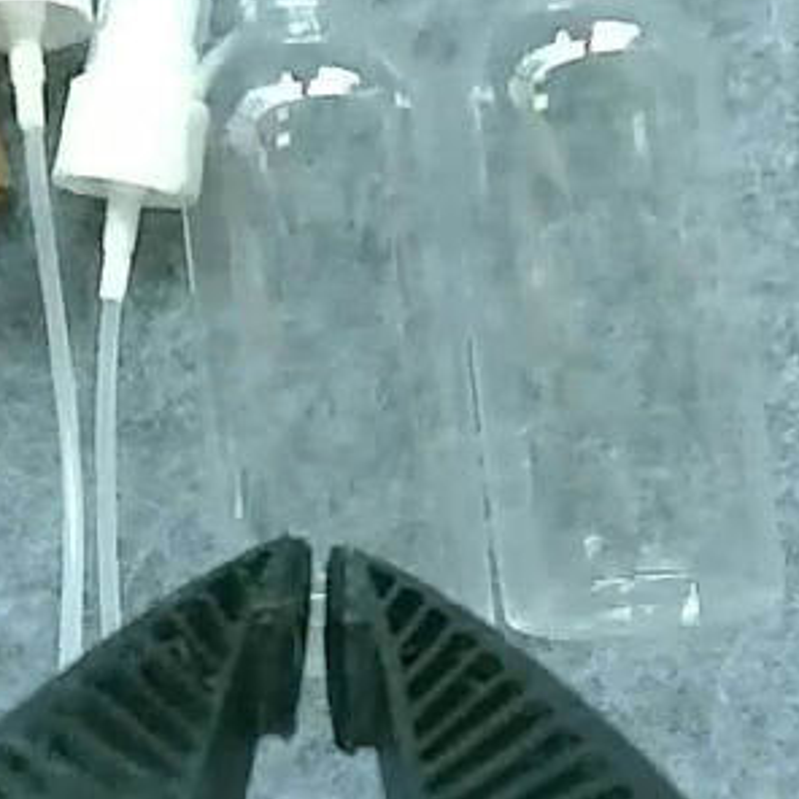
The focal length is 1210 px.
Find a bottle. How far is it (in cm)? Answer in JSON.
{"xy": [611, 357], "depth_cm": 20.5}
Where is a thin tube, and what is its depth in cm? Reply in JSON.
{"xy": [109, 306], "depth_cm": 20.0}
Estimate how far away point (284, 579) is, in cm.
11.9
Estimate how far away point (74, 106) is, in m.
0.189
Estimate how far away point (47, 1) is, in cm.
19.1
